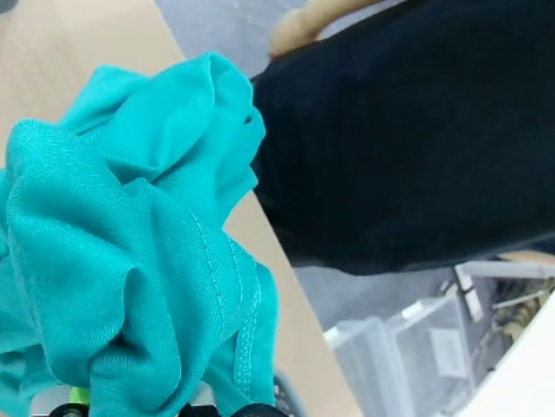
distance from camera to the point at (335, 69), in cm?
About 54.1cm.
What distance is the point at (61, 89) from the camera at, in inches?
18.5in from the camera.
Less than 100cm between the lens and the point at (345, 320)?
no
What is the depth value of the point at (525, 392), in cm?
82.6cm.
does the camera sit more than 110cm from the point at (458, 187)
no
